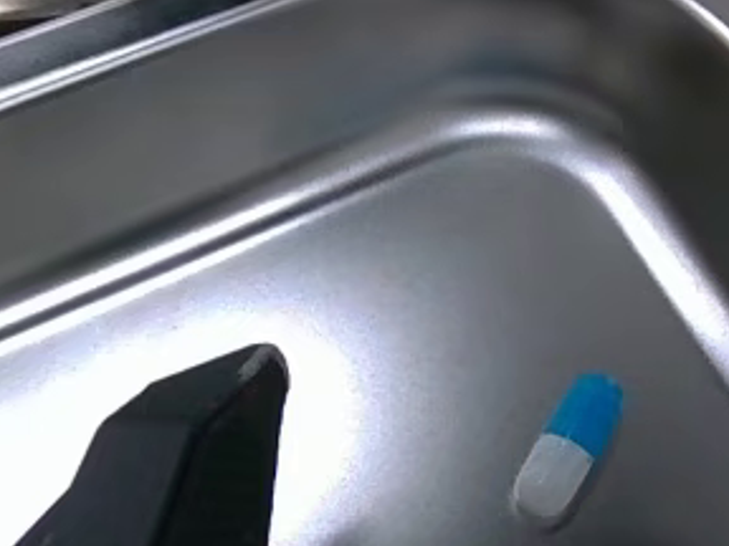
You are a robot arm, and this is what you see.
(1) Depth-wise, which is further back, pixel (259, 446) or pixel (535, 36)?
Solution: pixel (535, 36)
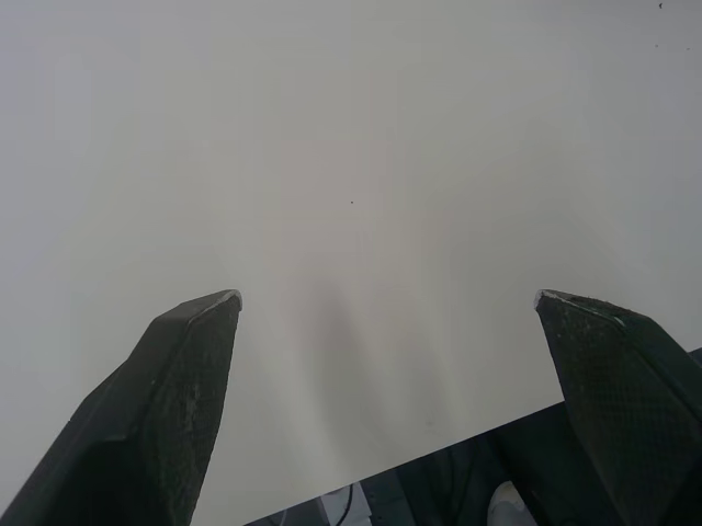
(2) Depth-wise, which is further back, pixel (418, 284) or pixel (618, 470)?
Solution: pixel (418, 284)
